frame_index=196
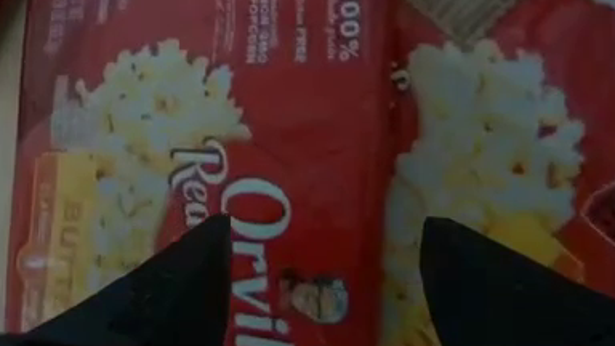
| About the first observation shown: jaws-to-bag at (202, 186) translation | left by 0.030 m, up by 0.004 m and forward by 0.019 m |
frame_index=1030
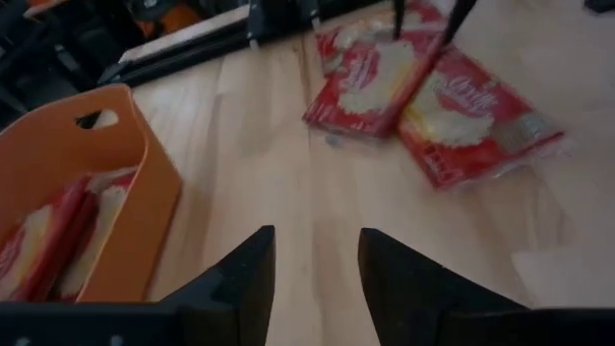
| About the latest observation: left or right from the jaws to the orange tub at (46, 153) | left |
